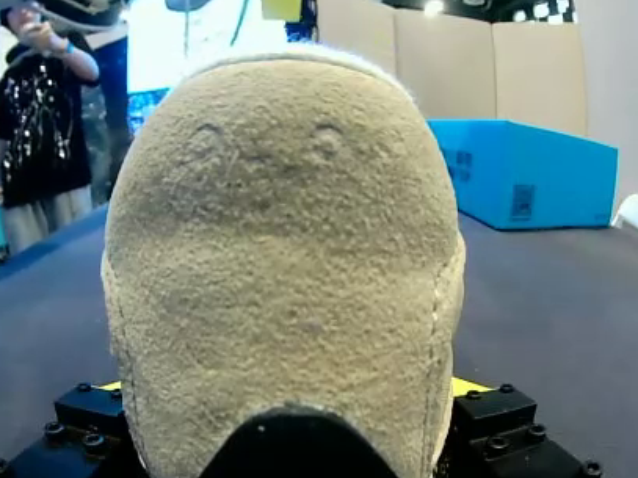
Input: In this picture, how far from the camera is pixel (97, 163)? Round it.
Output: Depth: 194 cm.
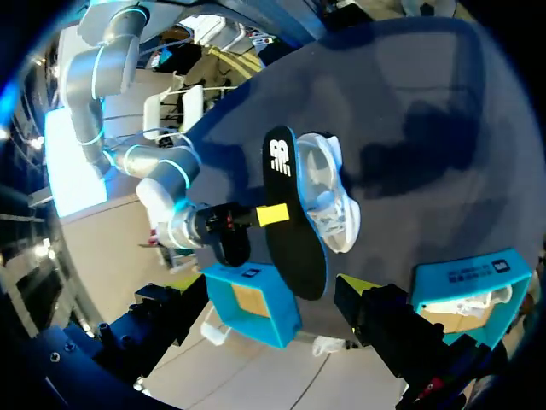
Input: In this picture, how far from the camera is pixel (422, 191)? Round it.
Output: Depth: 30 cm.
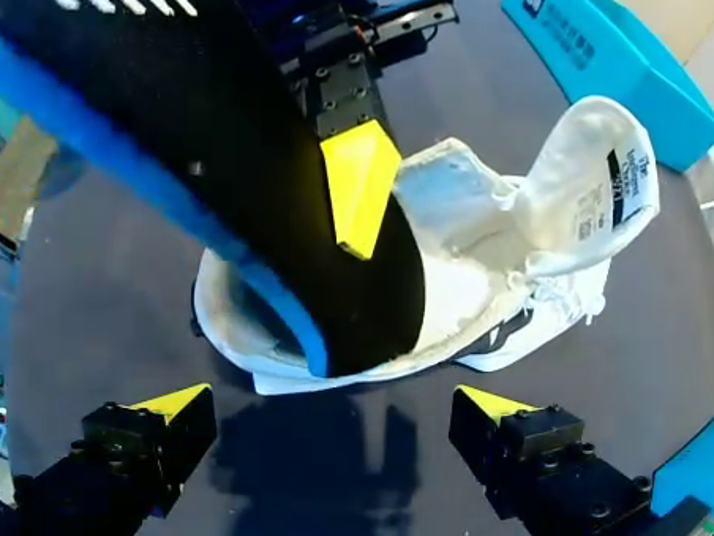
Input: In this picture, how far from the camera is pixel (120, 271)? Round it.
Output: Depth: 21 cm.
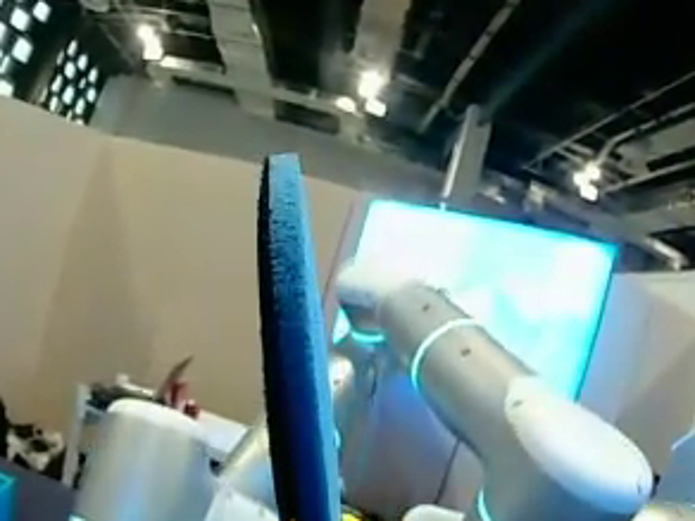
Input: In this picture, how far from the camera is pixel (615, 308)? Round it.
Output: Depth: 227 cm.
